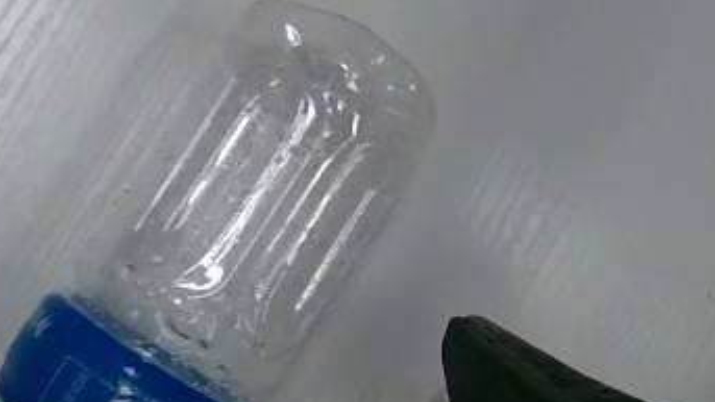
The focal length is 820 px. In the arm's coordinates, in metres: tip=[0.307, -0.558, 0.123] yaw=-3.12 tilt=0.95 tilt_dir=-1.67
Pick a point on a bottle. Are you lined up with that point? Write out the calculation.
Bottle: at (134, 378)
Spot straight below the gripper: (172, 312)
Gap right in the image ≈ -0.013 m
Gap up in the image ≈ -0.012 m
Image right, in the arm's axes = (cos(yaw), sin(yaw)) = (cos(-3.12), sin(-3.12)) = (-1.000, -0.022)
Image up, in the arm's axes = (-sin(yaw), cos(yaw)) = (0.022, -1.000)
Move = gap right * image right + gap up * image up = -0.013 * (-1.000, -0.022) + (-0.012) * (0.022, -1.000) = (0.013, 0.012) m
Target = tip + move = (0.307, -0.558) + (0.013, 0.012) = (0.320, -0.546) m
Distance to move = sqrt(0.013^2 + 0.012^2) = 0.018 m
Lined up (within 0.02 m)? 0.018 < 0.02, so yes
